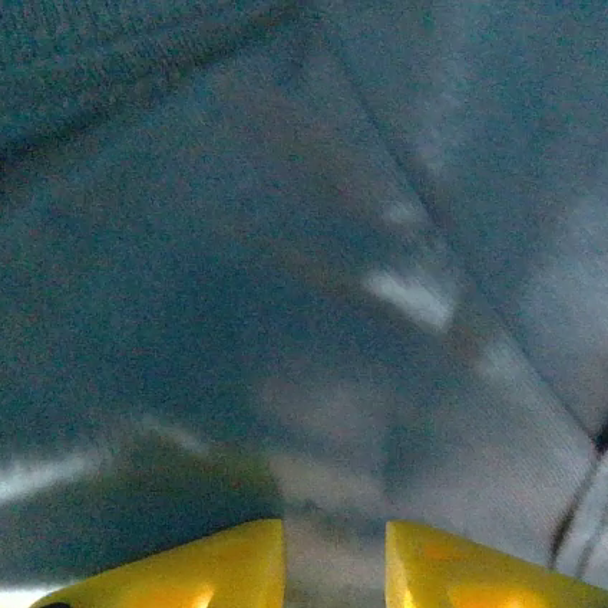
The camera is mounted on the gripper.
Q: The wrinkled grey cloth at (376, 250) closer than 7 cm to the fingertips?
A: yes
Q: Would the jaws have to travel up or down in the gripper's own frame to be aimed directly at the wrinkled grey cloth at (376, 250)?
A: up
